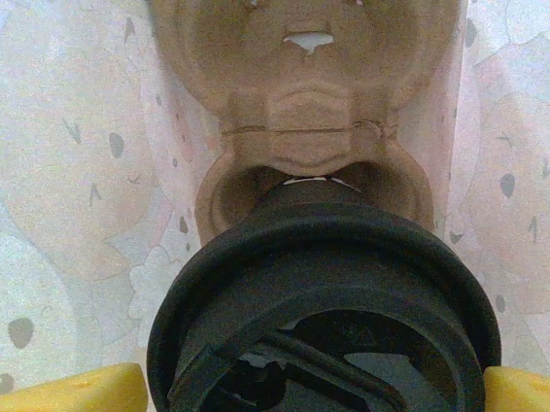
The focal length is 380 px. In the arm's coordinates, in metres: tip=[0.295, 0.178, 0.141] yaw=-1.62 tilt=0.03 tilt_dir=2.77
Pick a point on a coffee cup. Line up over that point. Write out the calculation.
Coffee cup: at (321, 326)
Going straight down, the gripper lands at: (313, 384)
Offset right in the picture ≈ 0.001 m
Offset up in the picture ≈ 0.024 m
Picture right, in the arm's axes = (cos(yaw), sin(yaw)) = (cos(-1.62), sin(-1.62)) = (-0.049, -0.999)
Picture up, in the arm's axes = (-sin(yaw), cos(yaw)) = (0.999, -0.049)
Move = offset right × picture right + offset up × picture up = 0.001 × (-0.049, -0.999) + 0.024 × (0.999, -0.049) = (0.024, -0.002) m
Target = tip + move = (0.295, 0.178) + (0.024, -0.002) = (0.319, 0.176) m
Distance to move = √(0.024² + (-0.002)²) = 0.024 m
Lined up already (within 0.02 m)? 0.024 ≥ 0.02, so no
